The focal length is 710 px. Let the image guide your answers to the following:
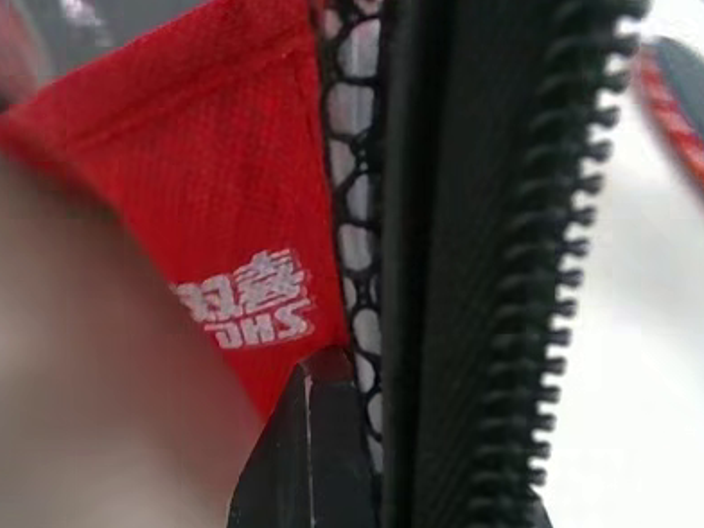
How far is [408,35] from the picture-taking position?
1.99 inches

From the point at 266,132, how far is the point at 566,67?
50 mm

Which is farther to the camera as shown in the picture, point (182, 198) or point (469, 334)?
point (182, 198)

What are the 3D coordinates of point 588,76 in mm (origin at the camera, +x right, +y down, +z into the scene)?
(15, -12, 47)

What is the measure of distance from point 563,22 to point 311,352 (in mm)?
65

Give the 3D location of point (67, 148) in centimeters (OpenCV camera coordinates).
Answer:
(-4.3, -1.8, 10.6)

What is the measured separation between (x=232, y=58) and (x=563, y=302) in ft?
0.17

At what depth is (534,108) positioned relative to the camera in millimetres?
49

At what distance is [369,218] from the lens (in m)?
0.07

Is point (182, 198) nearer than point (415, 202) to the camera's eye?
No

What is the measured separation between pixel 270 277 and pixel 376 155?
0.129ft

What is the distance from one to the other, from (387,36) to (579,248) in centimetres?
2.3

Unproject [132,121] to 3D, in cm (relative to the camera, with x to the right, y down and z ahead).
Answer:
(-3.1, -2.0, 9.9)

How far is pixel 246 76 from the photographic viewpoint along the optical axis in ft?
0.29

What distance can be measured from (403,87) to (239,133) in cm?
4.4

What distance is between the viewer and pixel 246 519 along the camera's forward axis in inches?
2.61

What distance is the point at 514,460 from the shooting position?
0.184 feet

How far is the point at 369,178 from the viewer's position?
0.218ft

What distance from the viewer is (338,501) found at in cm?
6.4

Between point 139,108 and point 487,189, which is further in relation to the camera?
point 139,108

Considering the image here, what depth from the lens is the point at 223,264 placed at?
10.1 centimetres
